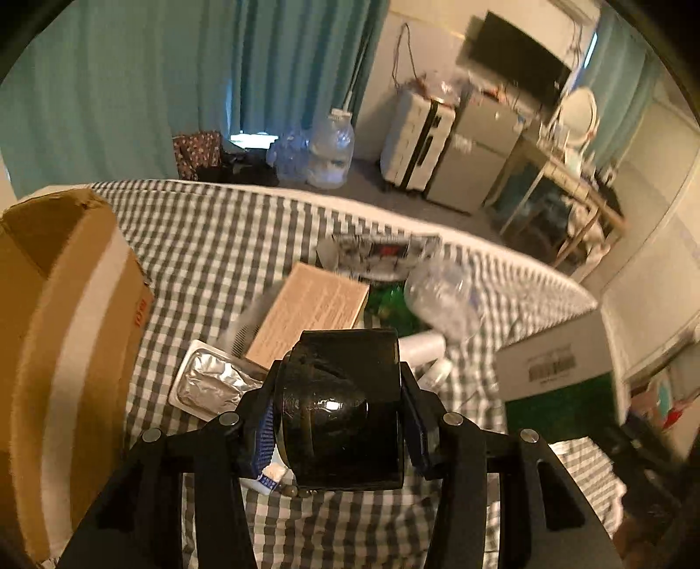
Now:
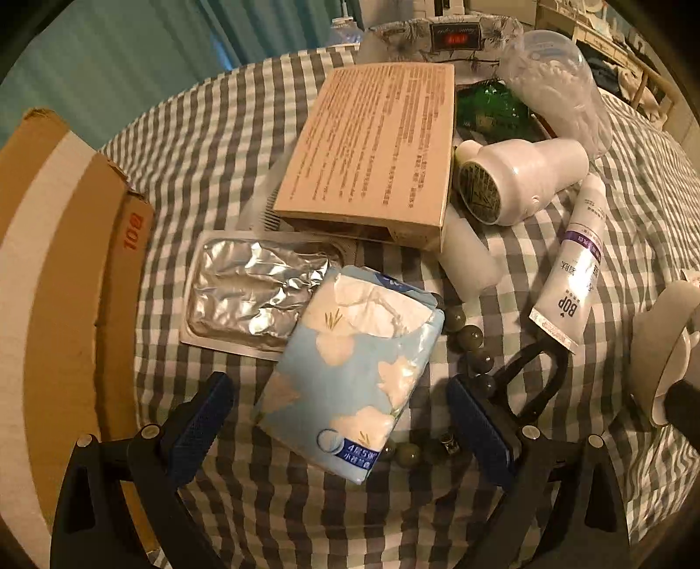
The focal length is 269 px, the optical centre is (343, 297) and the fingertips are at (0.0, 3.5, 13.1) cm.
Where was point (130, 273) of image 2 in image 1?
[134, 344]
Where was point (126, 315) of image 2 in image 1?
[128, 373]
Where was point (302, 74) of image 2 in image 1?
[280, 227]
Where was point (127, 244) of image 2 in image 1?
[135, 323]
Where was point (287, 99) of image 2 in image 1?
[264, 248]
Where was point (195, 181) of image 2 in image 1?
[189, 294]
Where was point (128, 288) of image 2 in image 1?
[132, 354]
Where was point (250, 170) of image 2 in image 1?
[228, 305]
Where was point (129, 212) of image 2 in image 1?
[141, 298]
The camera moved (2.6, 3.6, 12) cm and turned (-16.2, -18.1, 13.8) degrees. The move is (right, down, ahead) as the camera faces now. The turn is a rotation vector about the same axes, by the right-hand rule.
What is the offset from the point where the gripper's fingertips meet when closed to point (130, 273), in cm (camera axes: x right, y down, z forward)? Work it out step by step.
Same point in image 1: (134, 344)
Lens distortion: large, but it mostly cancels out here
With the camera's turn undone = (134, 344) rotated by (16.2, 18.1, -13.8) degrees = (255, 297)
Shift in x = 255 − 130 = 125 px
Pixels from centre = 255 − 343 = -88 px
Depth = (focal length × move right − pixels from centre × move ahead) ÷ shift = (269 × 2.6 − (-88) × 12) ÷ 125 = (699.4 − (-1056)) ÷ 125 = 1755.4 ÷ 125 = 14.0 cm
Right of the camera ≈ -14.5 cm
Down from the camera ≈ -1.6 cm
From the fingertips = (right, down, depth) − fingertips = (-14.5, -1.6, 14.0) − (0.0, 3.5, 13.1) = (-14.5, -5.1, 0.9) cm
Is that point where the fingertips would close? no
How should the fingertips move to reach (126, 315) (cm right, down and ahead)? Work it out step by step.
Same point in image 1: (128, 373)
Lens distortion: large, but it mostly cancels out here
With the camera's turn undone = (128, 373) rotated by (16.2, 18.1, -13.8) degrees = (259, 320)
Shift in x = 259 − 126 = 133 px
Pixels from centre = 259 − 343 = -84 px
Depth = (focal length × move right − pixels from centre × move ahead) ÷ shift = (269 × 2.6 − (-84) × 12) ÷ 133 = (699.4 − (-1008)) ÷ 133 = 1707.4 ÷ 133 = 12.8 cm
Right of the camera ≈ -13.7 cm
Down from the camera ≈ 1.1 cm
From the fingertips = (right, down, depth) − fingertips = (-13.7, 1.1, 12.8) − (0.0, 3.5, 13.1) = (-13.7, -2.4, -0.3) cm
Is that point where the fingertips would close? no
